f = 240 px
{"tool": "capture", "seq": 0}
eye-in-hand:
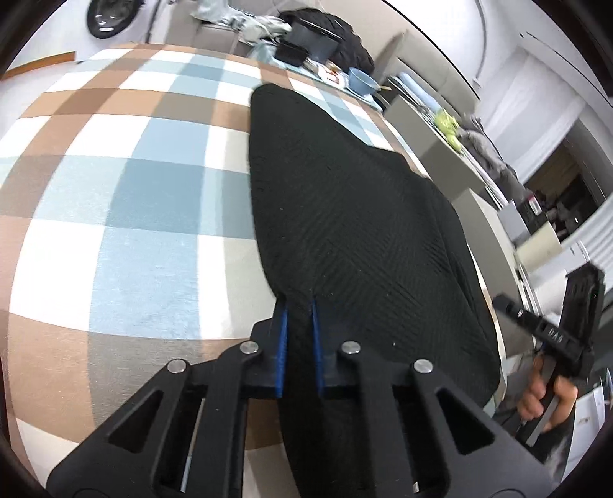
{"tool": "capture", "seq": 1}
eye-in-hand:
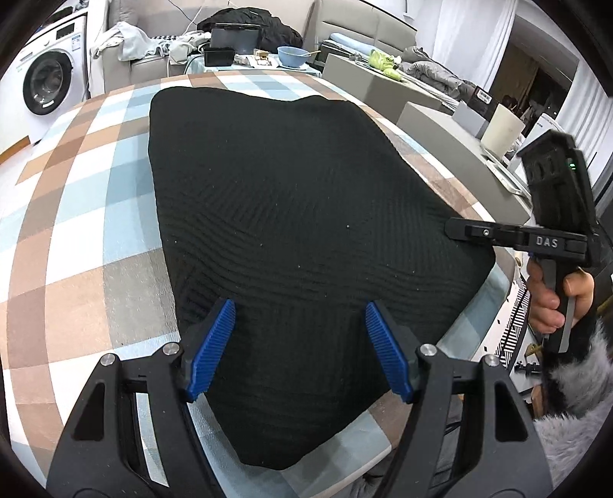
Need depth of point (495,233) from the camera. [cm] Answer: Approx. 17.6 cm
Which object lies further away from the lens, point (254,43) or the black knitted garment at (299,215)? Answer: Point (254,43)
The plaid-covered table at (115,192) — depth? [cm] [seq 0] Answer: Approx. 12.6 cm
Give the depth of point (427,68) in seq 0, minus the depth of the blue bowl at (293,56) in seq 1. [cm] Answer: 118.5 cm
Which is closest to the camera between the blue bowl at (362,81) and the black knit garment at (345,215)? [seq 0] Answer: The black knit garment
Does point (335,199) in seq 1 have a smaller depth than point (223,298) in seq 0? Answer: No
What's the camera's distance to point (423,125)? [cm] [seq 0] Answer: Approx. 70.9 cm
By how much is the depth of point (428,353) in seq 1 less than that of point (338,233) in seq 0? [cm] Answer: 11.5 cm
